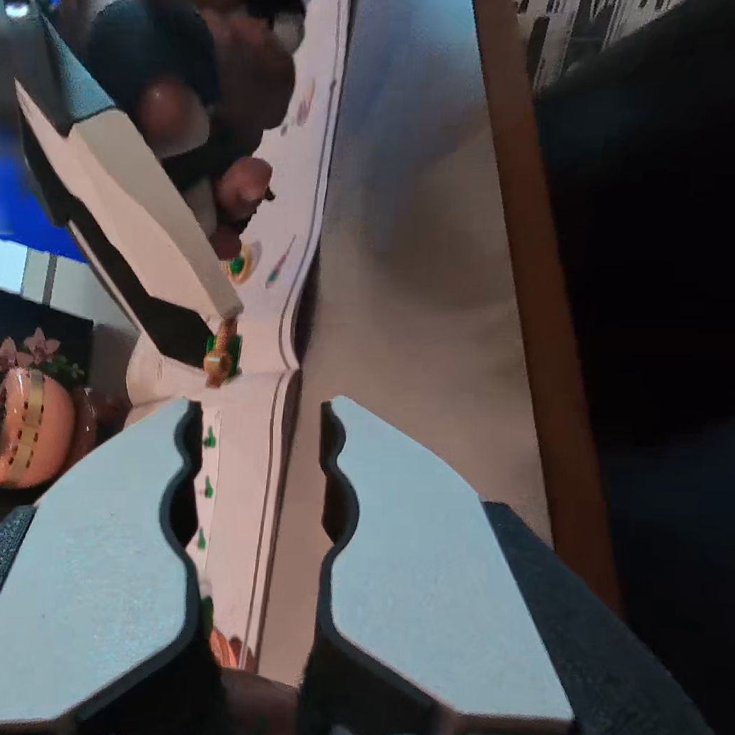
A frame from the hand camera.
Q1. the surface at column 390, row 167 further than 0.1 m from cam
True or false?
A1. true

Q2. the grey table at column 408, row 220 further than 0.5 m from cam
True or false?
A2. false

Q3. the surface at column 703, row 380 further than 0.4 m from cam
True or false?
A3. false

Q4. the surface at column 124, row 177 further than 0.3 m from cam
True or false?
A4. false

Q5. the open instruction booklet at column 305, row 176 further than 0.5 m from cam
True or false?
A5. false

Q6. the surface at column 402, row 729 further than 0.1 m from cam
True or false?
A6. false

